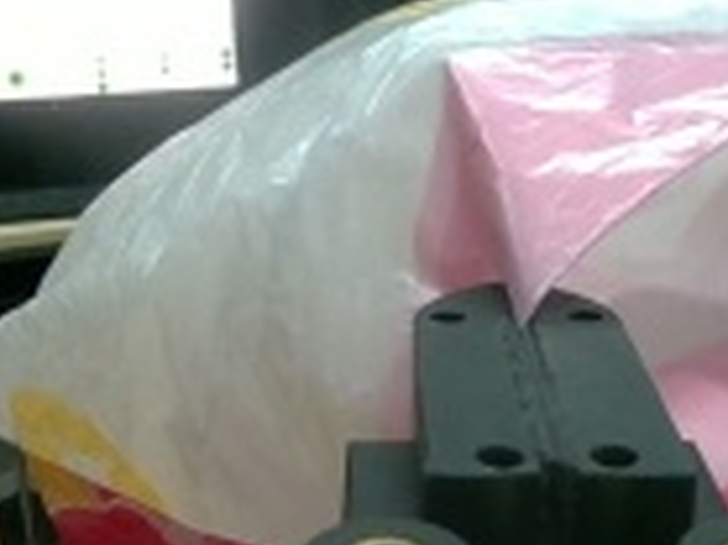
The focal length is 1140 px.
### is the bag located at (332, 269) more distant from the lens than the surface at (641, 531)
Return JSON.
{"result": true}

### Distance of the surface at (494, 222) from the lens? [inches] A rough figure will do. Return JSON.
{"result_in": 5}

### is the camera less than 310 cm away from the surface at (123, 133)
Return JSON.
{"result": true}

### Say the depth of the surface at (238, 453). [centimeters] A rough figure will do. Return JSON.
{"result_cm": 16}

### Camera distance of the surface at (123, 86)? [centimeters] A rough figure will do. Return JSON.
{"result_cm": 185}

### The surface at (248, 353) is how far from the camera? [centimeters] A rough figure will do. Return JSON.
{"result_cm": 15}

